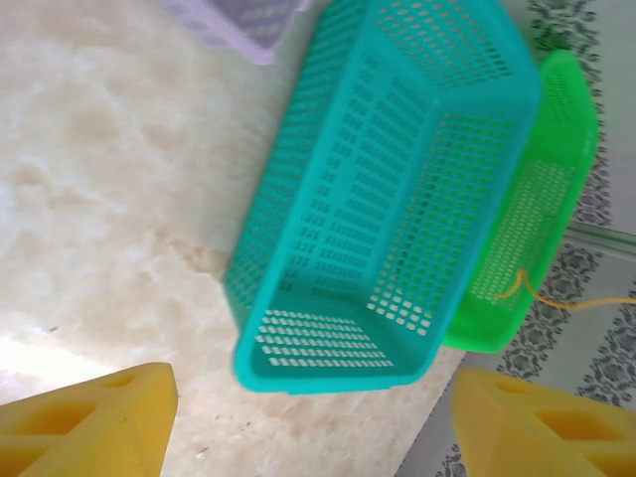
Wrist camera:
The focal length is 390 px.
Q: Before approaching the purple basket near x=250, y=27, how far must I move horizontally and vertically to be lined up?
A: 0.039 m left, then 0.086 m up
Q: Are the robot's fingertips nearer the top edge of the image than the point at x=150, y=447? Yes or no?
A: yes
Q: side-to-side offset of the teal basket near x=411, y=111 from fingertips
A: 0.111 m right
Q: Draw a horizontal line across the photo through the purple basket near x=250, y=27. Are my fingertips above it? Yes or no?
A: no
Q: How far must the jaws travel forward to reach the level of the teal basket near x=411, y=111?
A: approx. 0.396 m
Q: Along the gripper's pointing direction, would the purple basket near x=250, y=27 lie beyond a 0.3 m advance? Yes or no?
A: no
